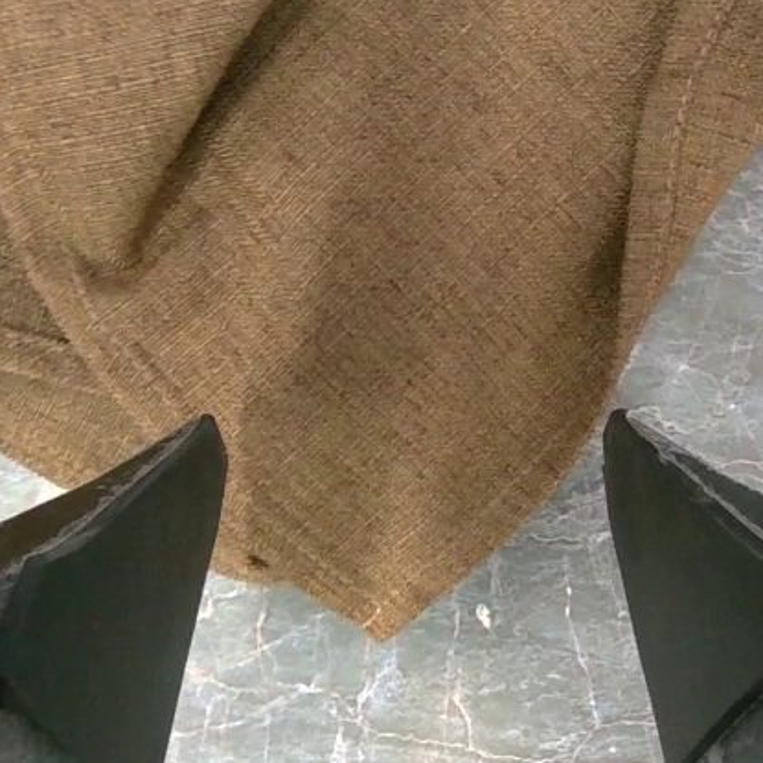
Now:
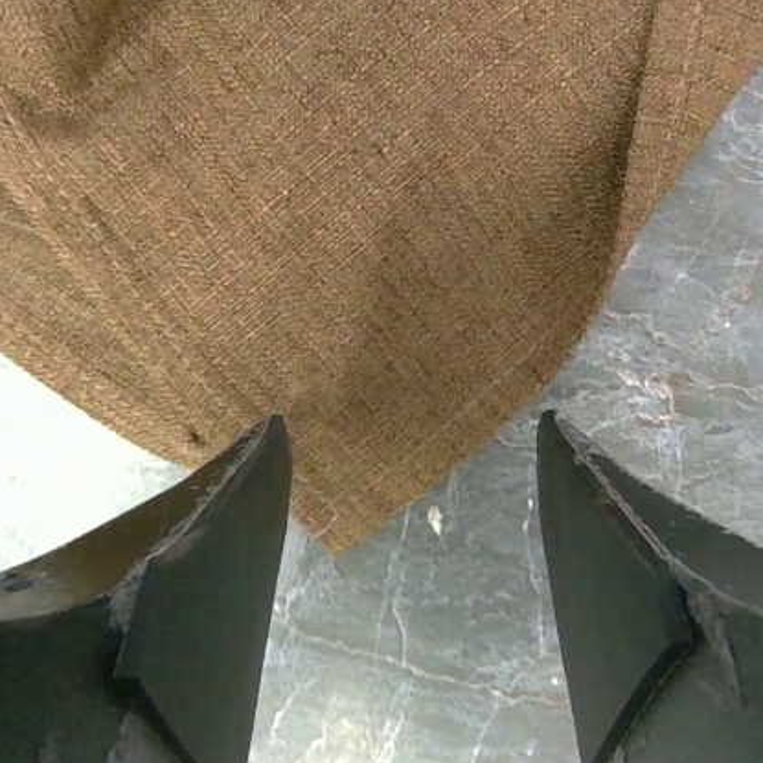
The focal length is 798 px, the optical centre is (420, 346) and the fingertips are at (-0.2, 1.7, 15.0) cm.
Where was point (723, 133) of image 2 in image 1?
[706, 232]
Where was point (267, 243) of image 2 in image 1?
[299, 376]
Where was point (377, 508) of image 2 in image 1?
[416, 599]
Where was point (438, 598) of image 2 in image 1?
[495, 685]
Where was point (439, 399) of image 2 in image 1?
[466, 499]
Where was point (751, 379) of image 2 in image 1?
[760, 453]
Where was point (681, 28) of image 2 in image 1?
[662, 151]
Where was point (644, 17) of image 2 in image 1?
[627, 141]
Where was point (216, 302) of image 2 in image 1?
[256, 430]
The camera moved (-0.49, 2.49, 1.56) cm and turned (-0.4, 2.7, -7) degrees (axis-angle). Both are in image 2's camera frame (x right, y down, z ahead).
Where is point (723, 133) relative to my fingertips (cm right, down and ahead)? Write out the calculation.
Same point in image 1: (706, 232)
Lens distortion: small
Without the rotation = (706, 232) rotated by (0.4, -2.7, 7) degrees = (676, 261)
Parallax in y = 261 - 133 = 128 px
Pixels from centre = 261 - 346 = -85 px
Depth = (focal length · move down - pixels from centre · move ahead) / parallax = (798 · 2.49 - (-85) · 1.56) / 128 = (1987.02 - (-132.6)) / 128 = 2119.62 / 128 = 16.6 cm
Right of the camera = (x - centre x) · depth / focal length = (723 - 420) · 16.6 / 798 = 6.3 cm
Down from the camera = (y - centre y) · depth / focal length = (133 - 346) · 16.6 / 798 = -4.4 cm
From the fingertips = (right, down, depth) - fingertips = (6.3, -4.4, 16.6) - (-0.2, 1.7, 15.0) = (6.5, -6.1, 1.6) cm
If I closed now, would that point be between the fingertips? no
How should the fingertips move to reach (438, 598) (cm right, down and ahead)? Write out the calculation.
Same point in image 1: (495, 685)
Lens distortion: small
Without the rotation = (495, 685) rotated by (0.4, -2.7, 7) degrees = (416, 682)
Parallax in y = 682 - 598 = 84 px
Pixels from centre = 682 - 346 = 336 px
Depth = (focal length · move down - pixels from centre · move ahead) / parallax = (798 · 2.49 - 336 · 1.56) / 84 = (1987.02 - 524.16) / 84 = 1462.86 / 84 = 17.4 cm
Right of the camera = (x - centre x) · depth / focal length = (438 - 420) · 17.4 / 798 = 0.4 cm
Down from the camera = (y - centre y) · depth / focal length = (598 - 346) · 17.4 / 798 = 5.5 cm
From the fingertips = (right, down, depth) - fingertips = (0.4, 5.5, 17.4) - (-0.2, 1.7, 15.0) = (0.6, 3.8, 2.4) cm
If I closed now, would that point be between the fingertips? no
